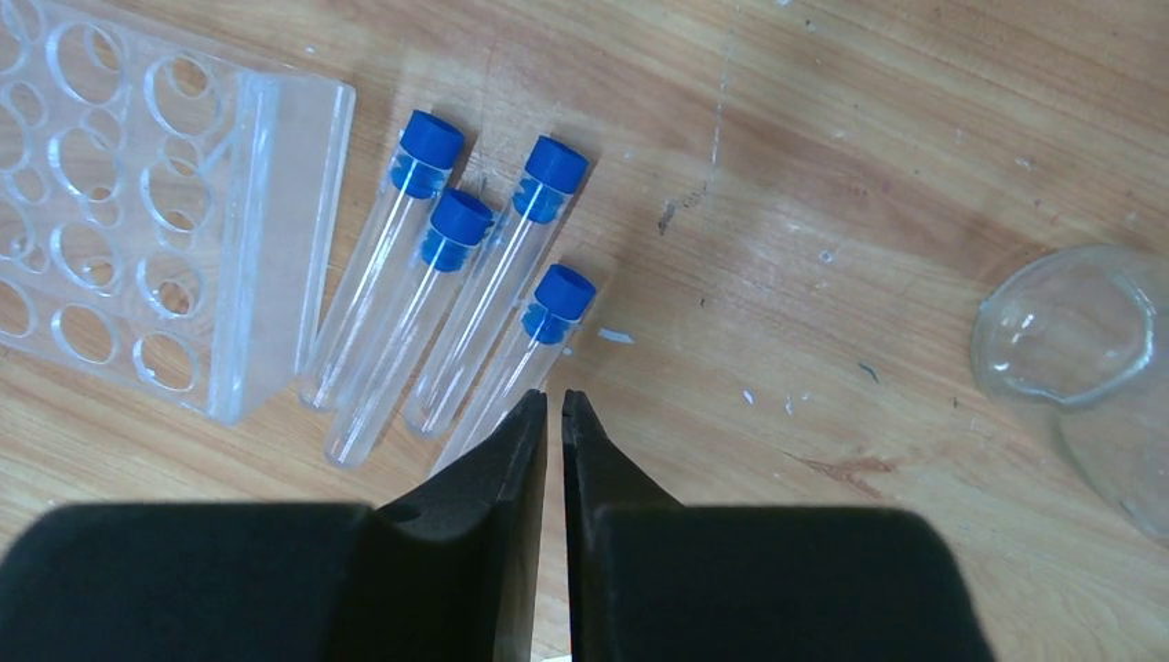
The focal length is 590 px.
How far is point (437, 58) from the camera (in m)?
0.133
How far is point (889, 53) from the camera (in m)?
0.125
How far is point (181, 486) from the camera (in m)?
0.182
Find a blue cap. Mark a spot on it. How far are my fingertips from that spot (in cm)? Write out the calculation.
Where the fingertips would meet: pixel (555, 405), depth: about 14.9 cm
Blue cap: pixel (557, 166), depth: about 13.0 cm
Ahead = object depth - fingertip depth = 13.0 - 14.9 = -1.9 cm
Right of the fingertips: about 0.1 cm
Down from the fingertips: about -5.5 cm
Straight-line distance = sqrt(ahead^2 + right^2 + down^2) = sqrt((-1.9)^2 + 0.1^2 + (-5.5)^2) = 5.8 cm
